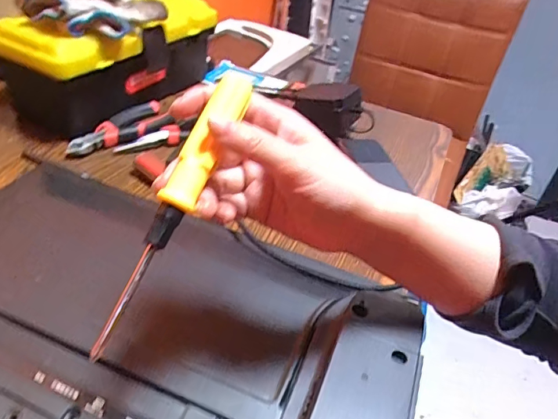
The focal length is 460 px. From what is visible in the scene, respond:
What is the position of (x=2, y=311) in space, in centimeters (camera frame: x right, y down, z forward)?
(-19.4, 7.2, 32.4)

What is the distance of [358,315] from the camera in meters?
0.327

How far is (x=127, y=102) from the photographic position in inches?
24.80

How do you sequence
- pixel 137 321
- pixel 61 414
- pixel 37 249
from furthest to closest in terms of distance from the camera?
pixel 37 249, pixel 137 321, pixel 61 414

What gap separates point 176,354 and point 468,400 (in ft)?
3.255

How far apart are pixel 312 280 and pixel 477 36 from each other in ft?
3.187

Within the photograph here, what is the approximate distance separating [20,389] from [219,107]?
0.672 ft

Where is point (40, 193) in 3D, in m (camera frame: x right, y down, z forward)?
(-0.230, -0.015, 0.447)

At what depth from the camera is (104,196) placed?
46.5cm

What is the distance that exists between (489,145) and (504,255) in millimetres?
1367

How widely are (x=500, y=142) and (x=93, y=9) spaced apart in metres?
1.431

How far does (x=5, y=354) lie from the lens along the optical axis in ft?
0.966

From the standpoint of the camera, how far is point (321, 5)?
1.453 m

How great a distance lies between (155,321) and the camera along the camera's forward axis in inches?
13.20

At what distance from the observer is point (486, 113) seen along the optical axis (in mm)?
1429

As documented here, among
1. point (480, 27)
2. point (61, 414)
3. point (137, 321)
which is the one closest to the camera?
point (61, 414)

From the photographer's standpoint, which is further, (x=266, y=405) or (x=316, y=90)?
(x=316, y=90)

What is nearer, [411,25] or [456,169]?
[411,25]

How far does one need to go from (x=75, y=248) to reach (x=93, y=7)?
0.962 feet

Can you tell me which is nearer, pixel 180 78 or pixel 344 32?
pixel 180 78

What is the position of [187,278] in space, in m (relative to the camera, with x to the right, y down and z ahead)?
(-0.073, 0.055, 0.368)

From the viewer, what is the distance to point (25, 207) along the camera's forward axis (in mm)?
423

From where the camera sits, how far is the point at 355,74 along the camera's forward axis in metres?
1.332
